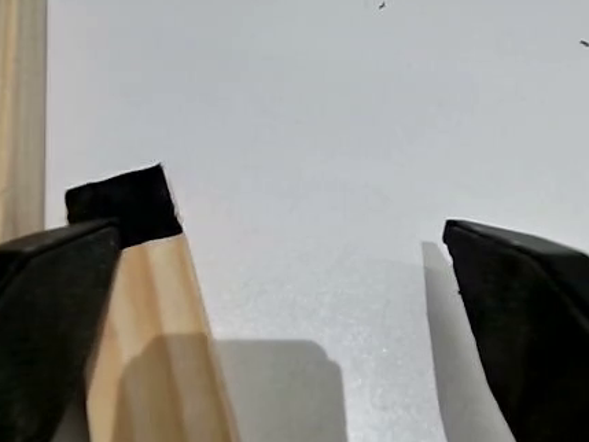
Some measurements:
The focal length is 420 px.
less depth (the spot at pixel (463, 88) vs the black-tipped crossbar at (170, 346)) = black-tipped crossbar at (170, 346)
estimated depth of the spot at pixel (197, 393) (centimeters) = 9
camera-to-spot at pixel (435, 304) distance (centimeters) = 10
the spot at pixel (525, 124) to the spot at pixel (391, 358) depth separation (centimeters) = 3
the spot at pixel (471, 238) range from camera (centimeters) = 9
